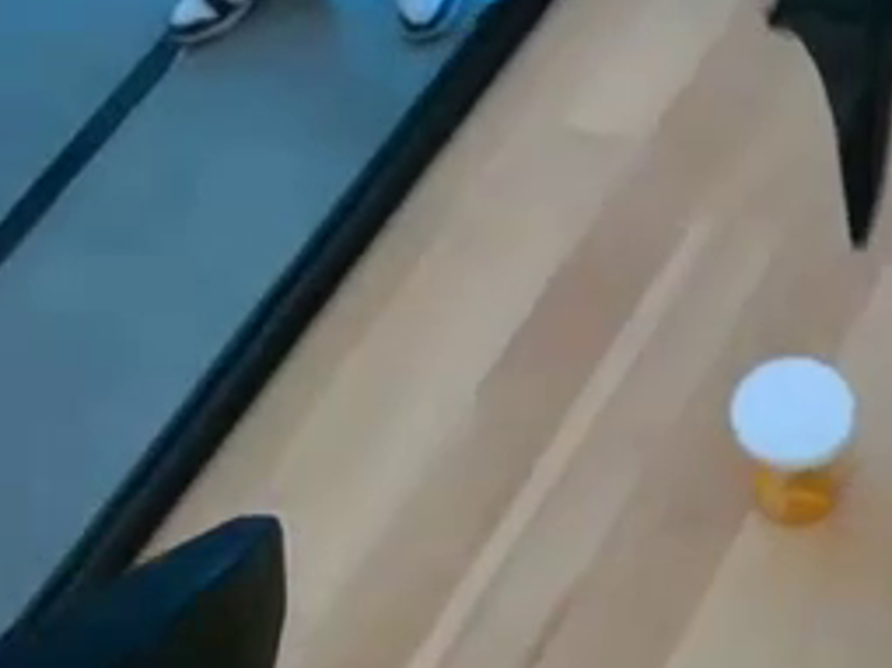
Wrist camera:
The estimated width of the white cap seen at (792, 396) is 0.044 m.
